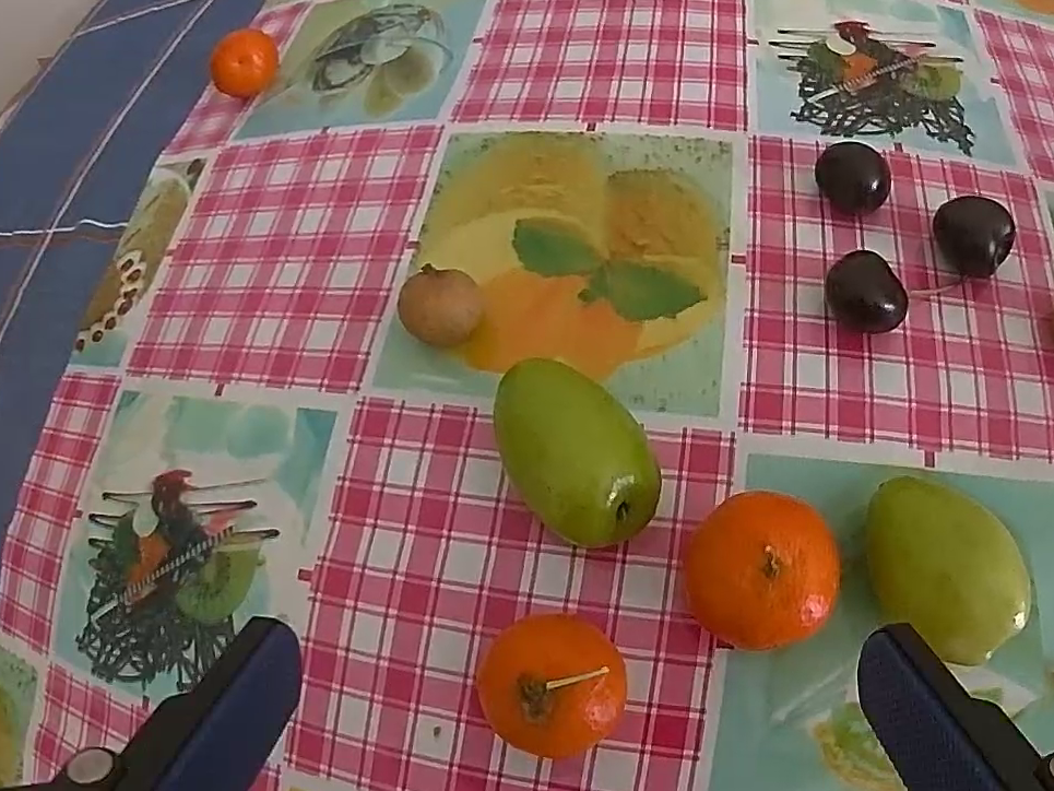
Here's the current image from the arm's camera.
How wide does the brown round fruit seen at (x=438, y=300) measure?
Close to 2.7 cm.
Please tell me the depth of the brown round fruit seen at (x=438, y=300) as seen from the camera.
The brown round fruit seen at (x=438, y=300) sits about 20.0 cm away.
